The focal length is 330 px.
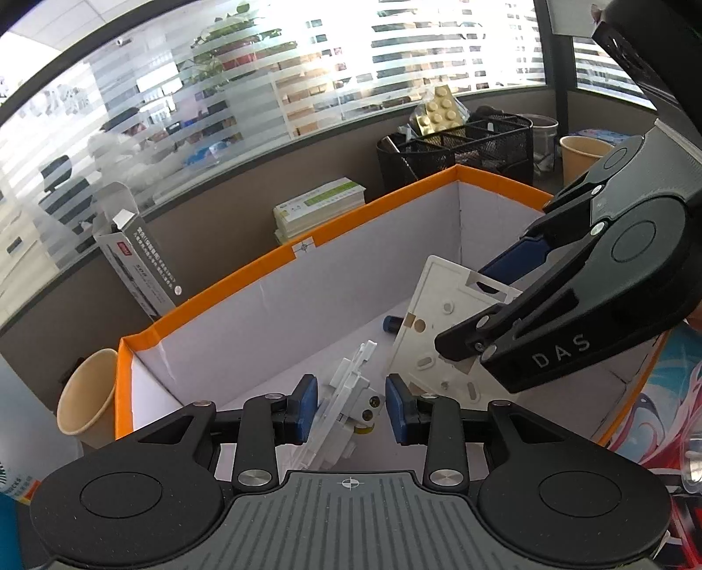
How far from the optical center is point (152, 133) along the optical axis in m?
0.25

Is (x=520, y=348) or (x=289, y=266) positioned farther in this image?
(x=289, y=266)

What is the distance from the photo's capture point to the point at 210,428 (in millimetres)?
83

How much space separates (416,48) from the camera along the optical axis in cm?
30.9

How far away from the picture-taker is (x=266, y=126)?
30.3 cm

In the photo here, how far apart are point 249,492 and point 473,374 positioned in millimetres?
142

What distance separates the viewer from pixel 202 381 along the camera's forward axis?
0.733 ft

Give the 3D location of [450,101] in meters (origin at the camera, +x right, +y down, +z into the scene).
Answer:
(0.126, -0.258, 0.350)

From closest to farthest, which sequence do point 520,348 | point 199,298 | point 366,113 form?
1. point 520,348
2. point 199,298
3. point 366,113

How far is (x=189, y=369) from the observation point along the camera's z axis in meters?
0.21

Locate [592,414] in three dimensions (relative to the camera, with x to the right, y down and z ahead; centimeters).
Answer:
(16.3, 7.6, 16.9)

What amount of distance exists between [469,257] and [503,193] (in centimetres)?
8.3

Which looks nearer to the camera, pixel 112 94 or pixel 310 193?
pixel 112 94

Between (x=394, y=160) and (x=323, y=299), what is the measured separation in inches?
6.86

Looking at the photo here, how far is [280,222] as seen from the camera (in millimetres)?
335

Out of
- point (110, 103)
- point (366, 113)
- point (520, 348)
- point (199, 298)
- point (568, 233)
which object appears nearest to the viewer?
point (520, 348)

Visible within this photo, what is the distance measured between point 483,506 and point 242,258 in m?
0.36

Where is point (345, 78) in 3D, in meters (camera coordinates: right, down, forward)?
(-0.008, -0.251, 0.305)

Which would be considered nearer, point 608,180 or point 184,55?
point 608,180

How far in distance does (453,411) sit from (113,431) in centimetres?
20.7

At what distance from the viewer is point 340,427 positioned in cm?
14.0

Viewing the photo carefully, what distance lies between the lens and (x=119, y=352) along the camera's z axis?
16.7 centimetres

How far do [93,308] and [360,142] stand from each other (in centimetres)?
37.5
